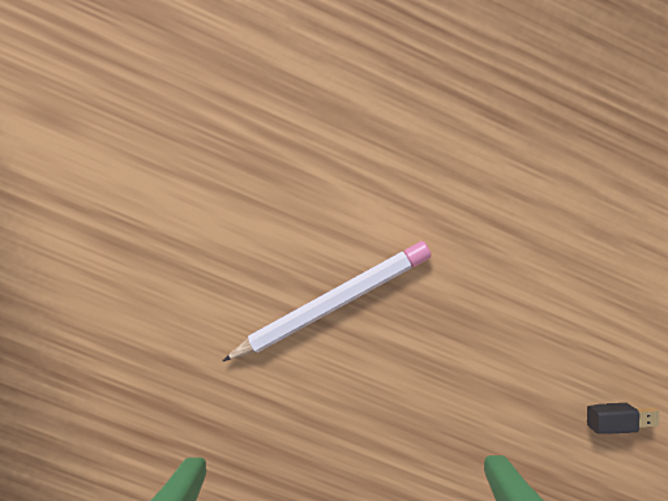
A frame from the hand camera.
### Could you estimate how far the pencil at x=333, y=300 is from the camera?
About 269 mm.

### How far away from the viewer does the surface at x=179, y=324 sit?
About 275 mm.

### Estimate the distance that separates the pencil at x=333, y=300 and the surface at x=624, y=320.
About 152 mm.

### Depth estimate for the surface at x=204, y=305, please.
About 275 mm.

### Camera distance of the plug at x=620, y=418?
About 280 mm.

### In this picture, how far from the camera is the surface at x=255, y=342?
About 269 mm.

